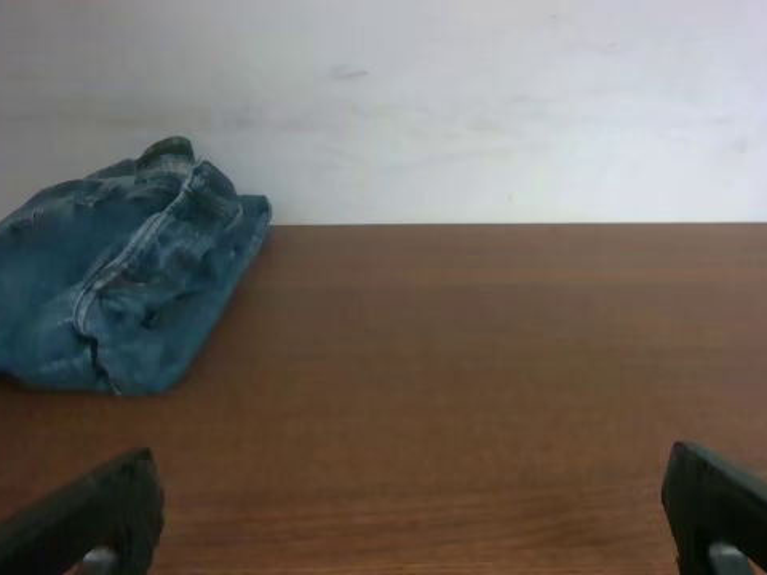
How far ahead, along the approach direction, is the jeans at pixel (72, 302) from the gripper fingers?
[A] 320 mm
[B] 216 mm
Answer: [B] 216 mm
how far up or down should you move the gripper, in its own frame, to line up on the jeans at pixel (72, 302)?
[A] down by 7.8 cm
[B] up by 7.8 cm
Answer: [A] down by 7.8 cm
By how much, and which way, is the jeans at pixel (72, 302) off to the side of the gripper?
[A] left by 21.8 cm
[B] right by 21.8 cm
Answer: [A] left by 21.8 cm
